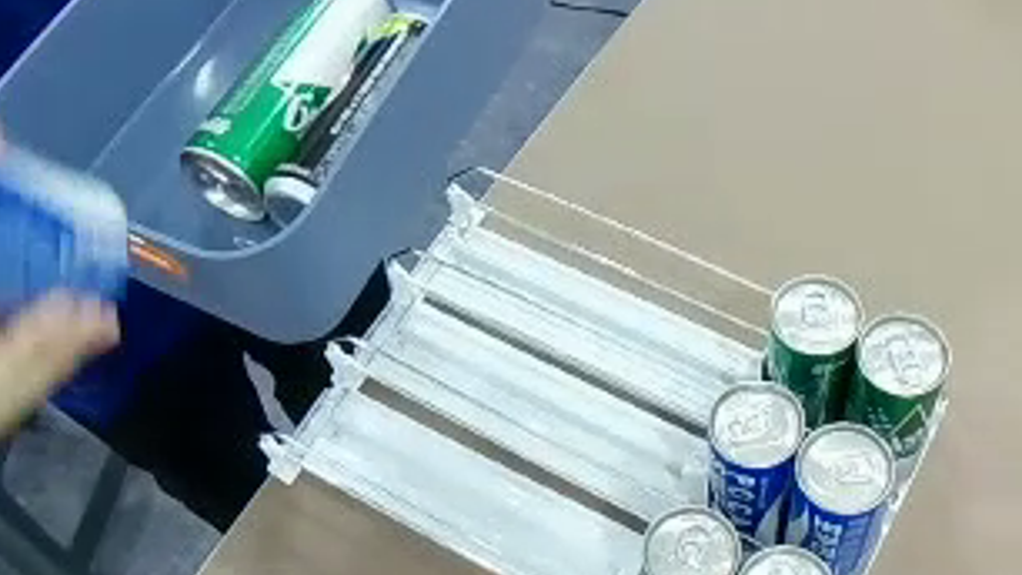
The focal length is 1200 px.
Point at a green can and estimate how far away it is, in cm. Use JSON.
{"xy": [900, 369], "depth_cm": 63.6}
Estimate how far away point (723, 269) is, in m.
0.843
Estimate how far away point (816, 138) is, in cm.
89.2
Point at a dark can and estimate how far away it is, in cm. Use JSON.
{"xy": [693, 553], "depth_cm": 61.4}
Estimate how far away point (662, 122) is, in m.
0.910
